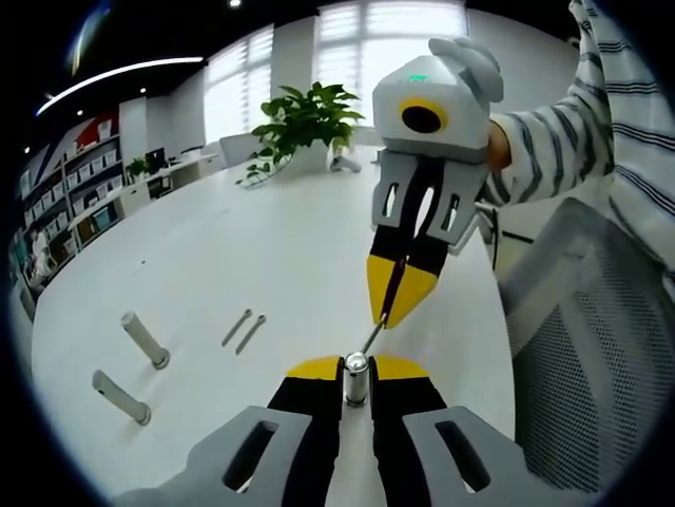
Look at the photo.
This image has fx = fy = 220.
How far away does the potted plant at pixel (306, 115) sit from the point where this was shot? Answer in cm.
Around 64.1 centimeters.
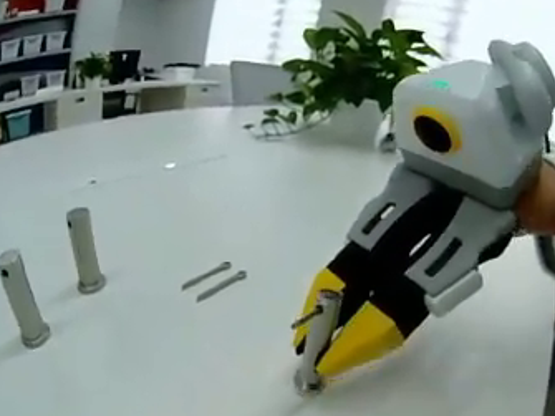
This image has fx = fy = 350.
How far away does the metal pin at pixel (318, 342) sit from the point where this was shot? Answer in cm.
Around 16.6 centimeters.
